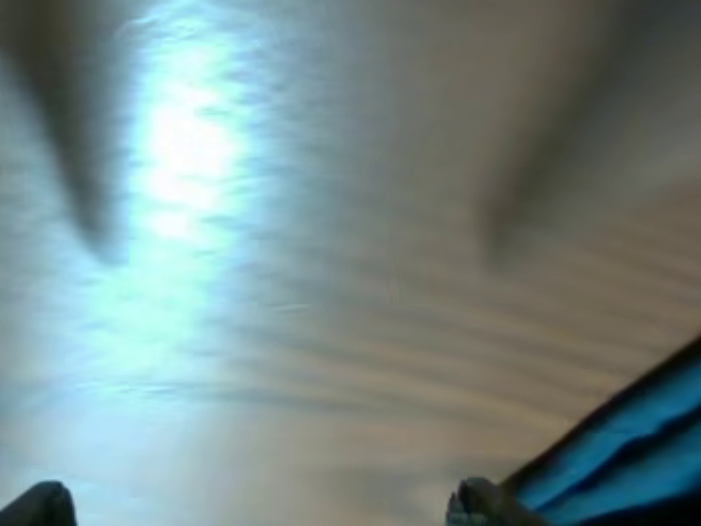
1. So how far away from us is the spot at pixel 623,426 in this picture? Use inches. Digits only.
6.6
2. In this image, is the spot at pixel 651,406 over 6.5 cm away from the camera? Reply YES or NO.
YES
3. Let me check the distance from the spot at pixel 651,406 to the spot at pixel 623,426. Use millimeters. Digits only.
10
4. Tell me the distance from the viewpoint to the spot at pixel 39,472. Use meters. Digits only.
0.153
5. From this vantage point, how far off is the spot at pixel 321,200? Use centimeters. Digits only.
9.8
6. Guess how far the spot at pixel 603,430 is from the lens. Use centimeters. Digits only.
16.8
